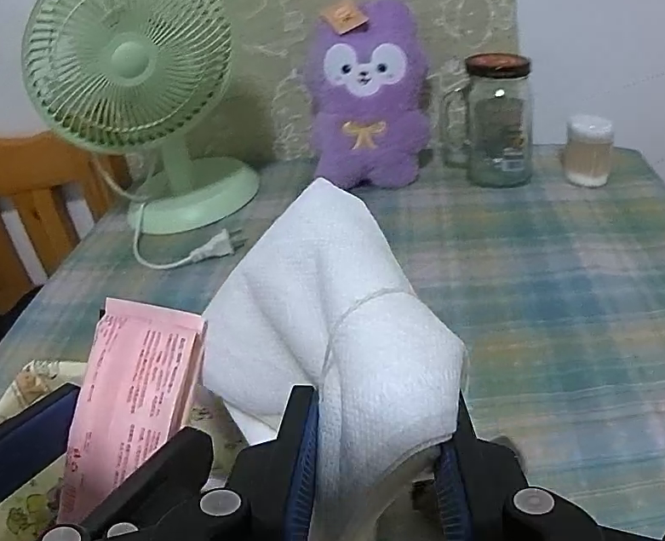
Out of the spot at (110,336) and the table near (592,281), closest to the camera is the spot at (110,336).
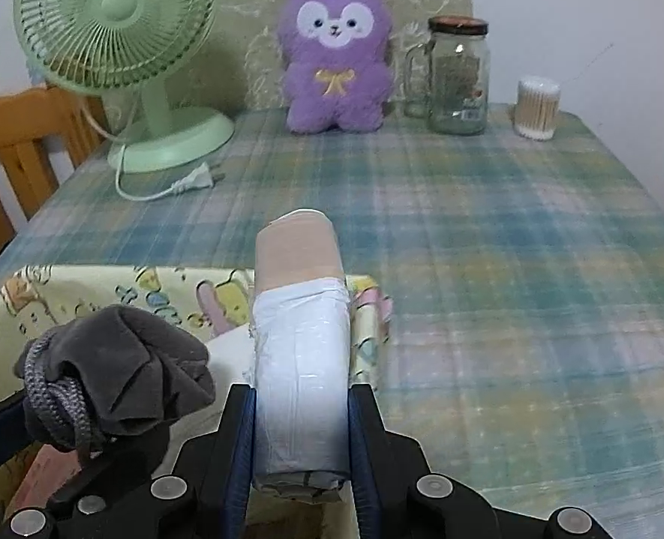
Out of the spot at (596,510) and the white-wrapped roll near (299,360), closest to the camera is the white-wrapped roll near (299,360).
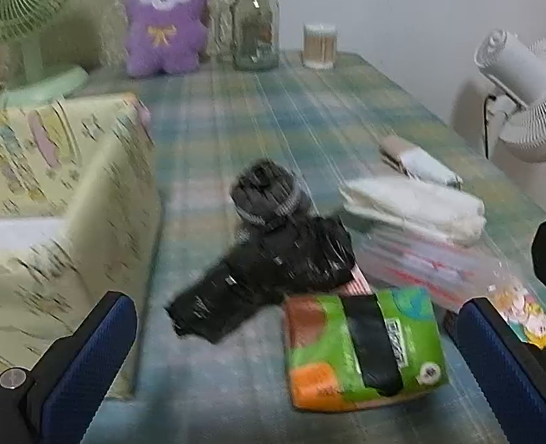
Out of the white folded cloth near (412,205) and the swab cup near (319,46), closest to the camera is the white folded cloth.
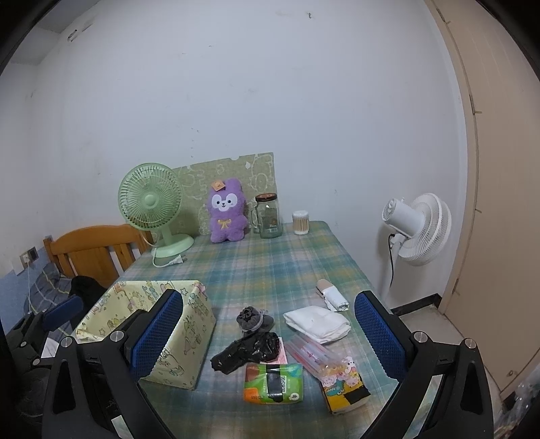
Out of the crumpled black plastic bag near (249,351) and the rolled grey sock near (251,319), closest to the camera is the crumpled black plastic bag.
